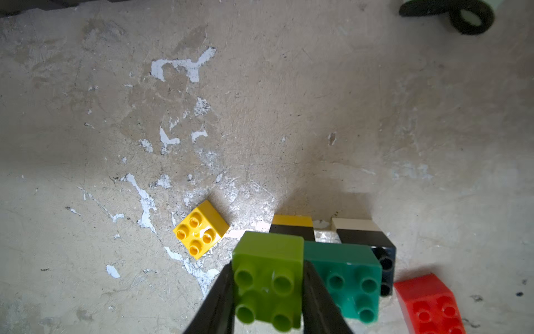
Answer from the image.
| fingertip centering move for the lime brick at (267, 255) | right by 0.0 inches; up by 0.7 inches |
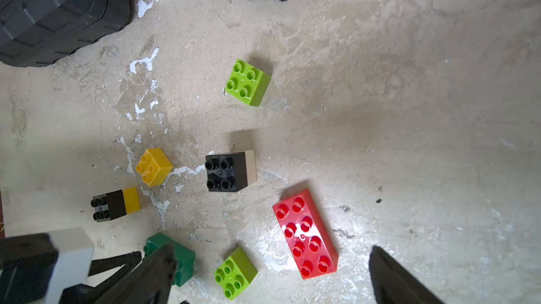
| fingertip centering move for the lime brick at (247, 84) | left by 0.8 inches; up by 1.8 inches |
